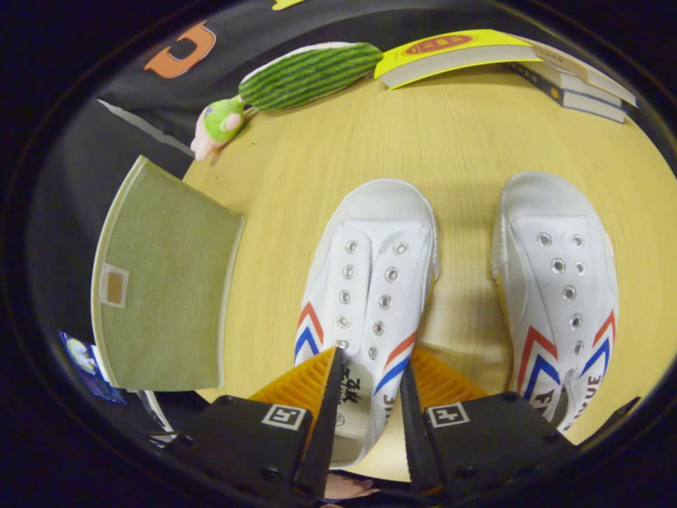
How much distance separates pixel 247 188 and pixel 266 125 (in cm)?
21.7

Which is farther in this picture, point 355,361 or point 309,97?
point 309,97

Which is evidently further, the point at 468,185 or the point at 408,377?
the point at 468,185

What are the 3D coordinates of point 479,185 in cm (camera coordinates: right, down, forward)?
(11.9, -6.9, 15.9)

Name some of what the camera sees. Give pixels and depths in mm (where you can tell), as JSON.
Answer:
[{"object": "green fabric storage box", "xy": [166, 289]}, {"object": "round wooden table", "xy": [458, 141], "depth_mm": 180}, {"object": "yellow-covered book", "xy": [451, 52]}, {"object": "striped green plush toy", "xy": [303, 74]}]

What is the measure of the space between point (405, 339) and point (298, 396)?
68mm

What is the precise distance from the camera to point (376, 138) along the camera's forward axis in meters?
0.23

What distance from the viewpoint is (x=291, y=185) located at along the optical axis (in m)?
0.27

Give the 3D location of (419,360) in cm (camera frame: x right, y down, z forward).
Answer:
(4.6, 7.3, 11.5)

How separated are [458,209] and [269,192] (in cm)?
23.5

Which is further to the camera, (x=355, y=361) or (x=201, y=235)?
(x=201, y=235)

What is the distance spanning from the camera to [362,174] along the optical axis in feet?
0.73

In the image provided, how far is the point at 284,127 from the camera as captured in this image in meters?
0.35

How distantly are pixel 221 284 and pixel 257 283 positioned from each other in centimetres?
6.5

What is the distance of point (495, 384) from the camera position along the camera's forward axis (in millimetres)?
107

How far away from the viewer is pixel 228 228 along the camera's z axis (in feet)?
0.92

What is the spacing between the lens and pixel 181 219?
214mm

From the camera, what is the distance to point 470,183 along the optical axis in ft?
0.54
